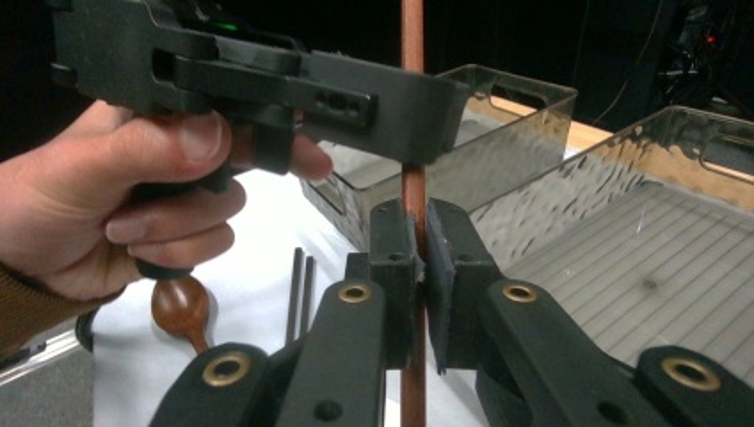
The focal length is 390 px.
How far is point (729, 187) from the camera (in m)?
0.318
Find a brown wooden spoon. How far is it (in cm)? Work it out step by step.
Pixel: (178, 294)
Edge pixels: (153, 314), (207, 314)
Size in the image = 207 − 153 = 54 px
True size ≈ 4.1 cm
Distance from the camera = focal length × true size ÷ size in the image = 390 × 4.1 ÷ 54 = 29.6 cm
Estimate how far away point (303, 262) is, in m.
0.342
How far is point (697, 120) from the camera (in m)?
0.315
